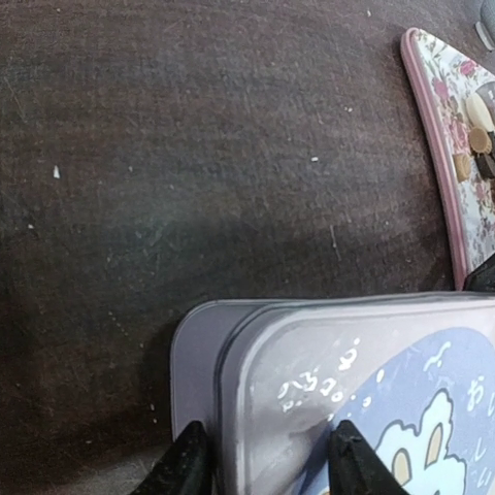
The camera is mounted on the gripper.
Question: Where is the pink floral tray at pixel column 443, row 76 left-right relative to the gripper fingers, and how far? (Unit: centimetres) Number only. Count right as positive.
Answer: 16

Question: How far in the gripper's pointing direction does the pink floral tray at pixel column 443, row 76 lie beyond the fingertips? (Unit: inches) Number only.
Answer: 9

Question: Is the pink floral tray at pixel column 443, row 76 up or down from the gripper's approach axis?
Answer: up

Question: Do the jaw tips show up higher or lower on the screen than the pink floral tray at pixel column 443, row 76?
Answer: lower

